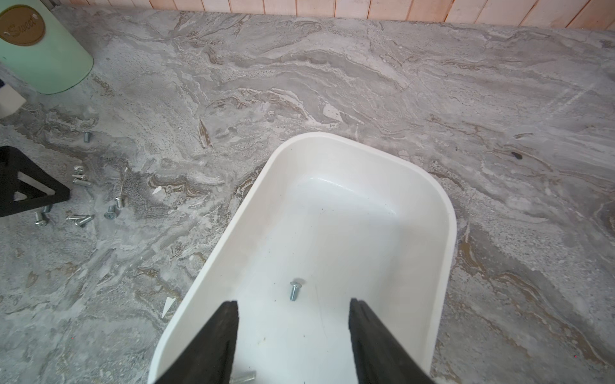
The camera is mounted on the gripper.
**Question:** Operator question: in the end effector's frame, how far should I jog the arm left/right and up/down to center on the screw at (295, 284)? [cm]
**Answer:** 0.1 cm left, 9.0 cm down

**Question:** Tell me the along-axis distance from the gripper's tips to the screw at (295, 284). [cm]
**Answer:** About 9.2 cm

